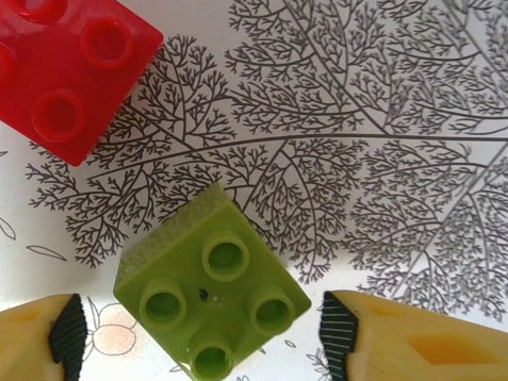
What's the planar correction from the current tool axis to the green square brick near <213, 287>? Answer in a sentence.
The sideways and vertical offset from the gripper's axis to the green square brick near <213, 287> is 0.2cm to the right and 0.8cm up.
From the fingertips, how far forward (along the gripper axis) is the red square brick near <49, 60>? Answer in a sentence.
Along the tool axis, the red square brick near <49, 60> sits beyond the tool tip by 0.8cm.
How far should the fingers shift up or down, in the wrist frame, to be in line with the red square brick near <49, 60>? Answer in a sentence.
Aligning the fingers with the red square brick near <49, 60>, as seen in the wrist camera, takes a vertical move of 5.5cm up.
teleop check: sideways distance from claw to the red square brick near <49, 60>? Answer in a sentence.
The off-center distance of the red square brick near <49, 60> from the gripper centerline is 2.9cm to the left.
